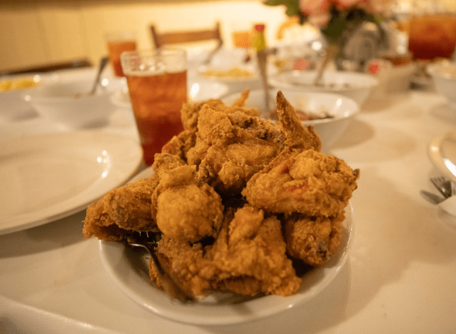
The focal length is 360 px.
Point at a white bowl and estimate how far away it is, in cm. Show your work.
Position in the image: (315, 106)
Edge pixels: (226, 96), (352, 119)
Size in pixels = sqrt((352 - 226)^2 + (119 - 96)^2) = 128 px
Physical size: about 21.1 cm
Depth = focal length * physical size / size in pixels = 360 * 21.1 / 128 = 59.3 cm
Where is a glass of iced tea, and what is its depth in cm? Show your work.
Position in the image: (156, 95)
Edge pixels: (152, 162), (156, 49)
Size in pixels = sqrt((156 - 152)^2 + (162 - 49)^2) = 113 px
Physical size: about 15.9 cm
Depth = focal length * physical size / size in pixels = 360 * 15.9 / 113 = 50.7 cm
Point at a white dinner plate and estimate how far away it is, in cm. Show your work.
Position in the image: (219, 302)
Edge pixels: (120, 287), (335, 277)
Size in pixels = sqrt((335 - 120)^2 + (287 - 277)^2) = 215 px
Physical size: about 16.8 cm
Depth = focal length * physical size / size in pixels = 360 * 16.8 / 215 = 28.1 cm
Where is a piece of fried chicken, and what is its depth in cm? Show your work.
Position in the image: (234, 259)
Edge pixels: (151, 273), (285, 256)
Size in pixels = sqrt((285 - 151)^2 + (273 - 256)^2) = 135 px
Physical size: about 10.9 cm
Depth = focal length * physical size / size in pixels = 360 * 10.9 / 135 = 29.1 cm
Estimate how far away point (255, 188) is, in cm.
32.0
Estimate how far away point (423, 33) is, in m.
0.973
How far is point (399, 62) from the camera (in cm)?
87.6
